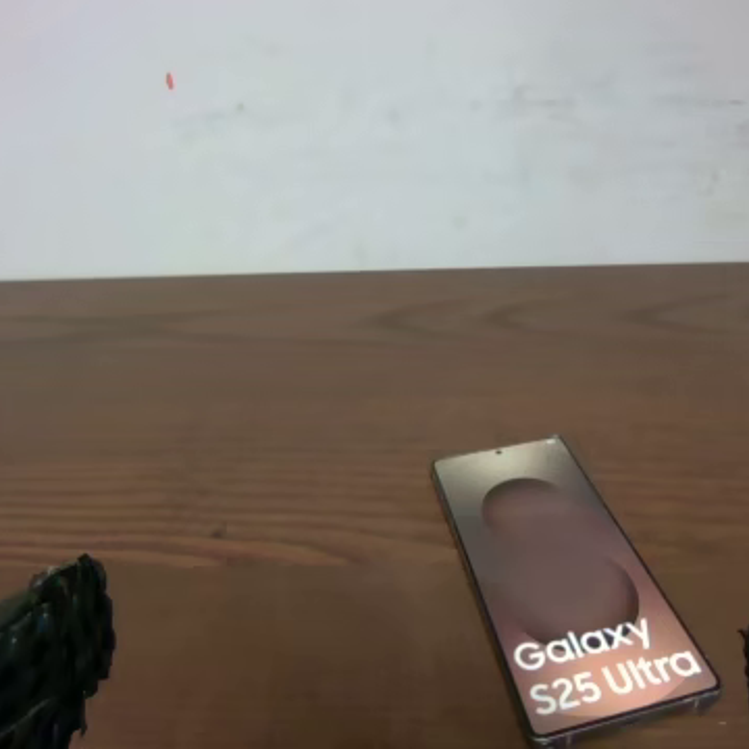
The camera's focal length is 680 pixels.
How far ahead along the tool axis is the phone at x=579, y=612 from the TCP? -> Approx. 13.3 cm
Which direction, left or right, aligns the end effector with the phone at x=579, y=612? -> Right
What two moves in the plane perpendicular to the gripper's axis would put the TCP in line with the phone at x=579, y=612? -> 6.0 cm right and 13.5 cm down
